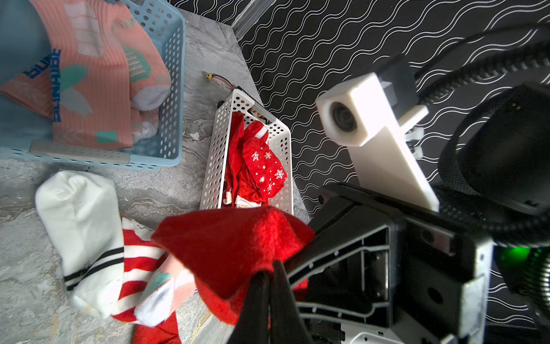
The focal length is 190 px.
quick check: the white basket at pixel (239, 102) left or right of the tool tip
Confirmed: left.
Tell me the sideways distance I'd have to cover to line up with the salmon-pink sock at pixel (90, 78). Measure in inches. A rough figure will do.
Around 9 inches to the left.
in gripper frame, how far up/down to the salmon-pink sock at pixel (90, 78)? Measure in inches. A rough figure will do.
Go 3 inches up.
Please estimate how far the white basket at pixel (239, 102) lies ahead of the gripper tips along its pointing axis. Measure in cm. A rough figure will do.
Around 40 centimeters to go.
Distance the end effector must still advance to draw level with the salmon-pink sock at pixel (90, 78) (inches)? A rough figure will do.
The salmon-pink sock at pixel (90, 78): 8 inches.
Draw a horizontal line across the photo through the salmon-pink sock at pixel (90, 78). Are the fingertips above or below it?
In the photo, the fingertips are below the salmon-pink sock at pixel (90, 78).
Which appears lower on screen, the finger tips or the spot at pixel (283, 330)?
The spot at pixel (283, 330) is lower in the camera image.
